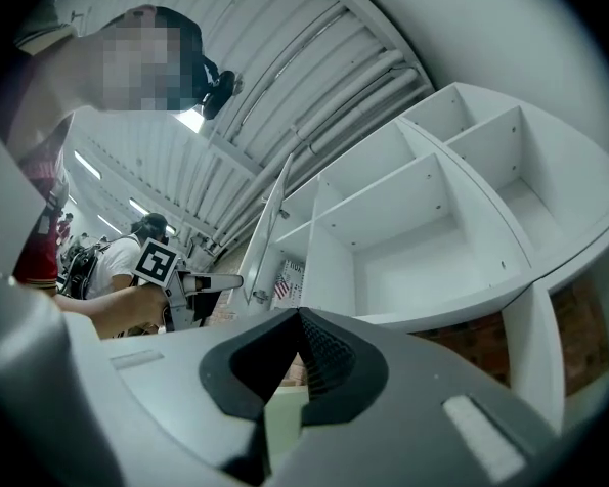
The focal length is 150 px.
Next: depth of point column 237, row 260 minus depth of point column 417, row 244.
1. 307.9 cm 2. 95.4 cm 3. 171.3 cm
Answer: 3. 171.3 cm
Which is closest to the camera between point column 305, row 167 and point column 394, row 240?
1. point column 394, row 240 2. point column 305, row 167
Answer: 1. point column 394, row 240
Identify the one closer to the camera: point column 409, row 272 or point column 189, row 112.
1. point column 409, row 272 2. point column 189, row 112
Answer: 1. point column 409, row 272
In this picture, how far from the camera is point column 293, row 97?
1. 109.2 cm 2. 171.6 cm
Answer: 1. 109.2 cm
